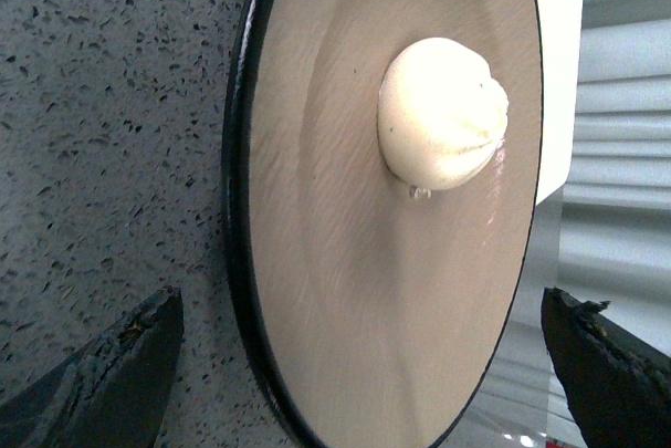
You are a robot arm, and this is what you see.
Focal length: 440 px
Suppose you drive the end effector forward by 10 cm. Would you still come up short of the bun? Write 1 for yes and 0 for no.
=> 0
Suppose you drive the end effector forward by 2 cm. Would you still come up short of the plate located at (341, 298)? Write 1 for yes and 0 for no.
=> 1
State whether the bun appears left or right of the gripper.
=> right
For the bun, give the up-or-down offset from the gripper's boresight in the wrist image. (in centimetres)
=> up 2.2
